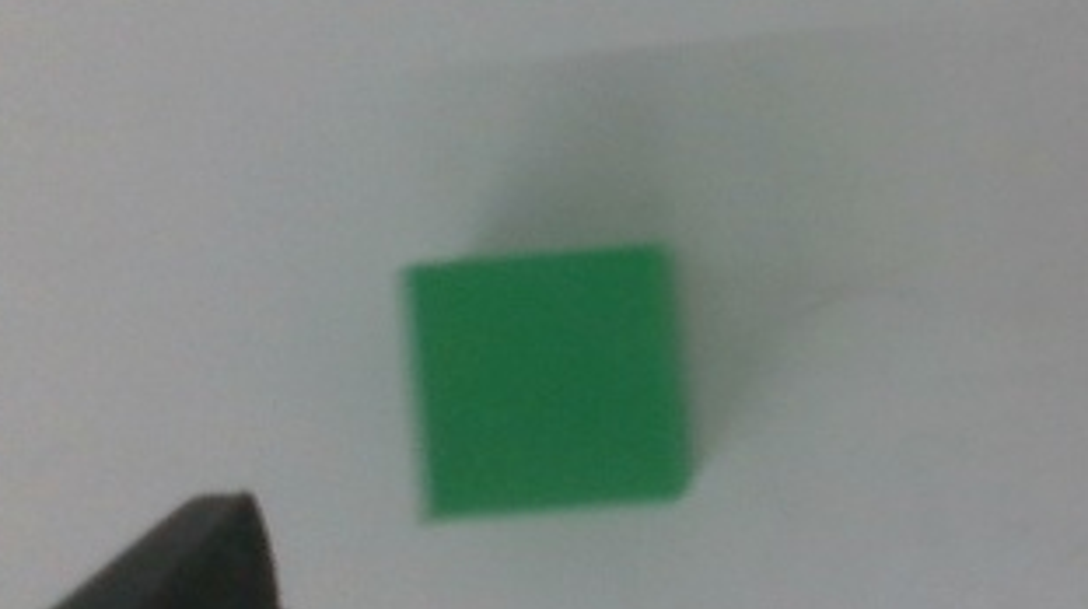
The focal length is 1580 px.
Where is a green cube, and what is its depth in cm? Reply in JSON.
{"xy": [547, 383], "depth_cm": 29.4}
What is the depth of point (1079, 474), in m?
0.336
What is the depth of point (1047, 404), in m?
0.338
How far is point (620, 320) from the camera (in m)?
0.296
